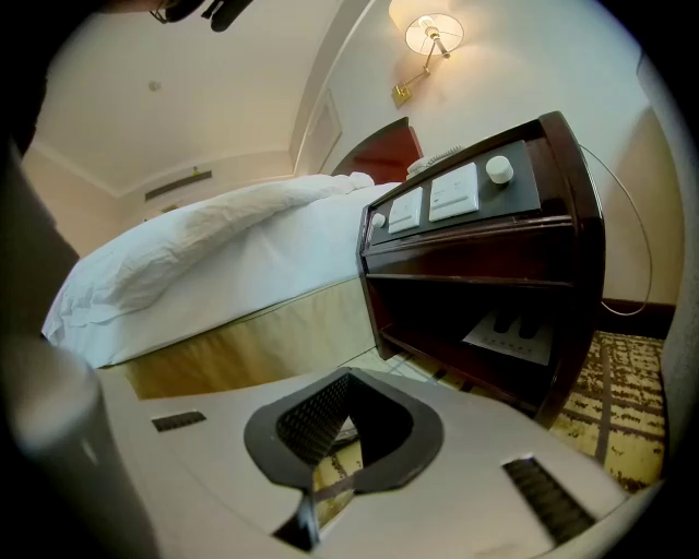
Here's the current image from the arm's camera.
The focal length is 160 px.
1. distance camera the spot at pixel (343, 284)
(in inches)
20.5 inches
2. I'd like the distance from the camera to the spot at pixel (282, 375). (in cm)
44.6 centimeters
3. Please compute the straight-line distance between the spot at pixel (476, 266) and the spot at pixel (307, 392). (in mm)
249 millimeters
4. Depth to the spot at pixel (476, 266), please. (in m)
0.198 meters
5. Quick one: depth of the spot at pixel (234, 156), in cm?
233.5 centimeters
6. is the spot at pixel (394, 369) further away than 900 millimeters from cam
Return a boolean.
false
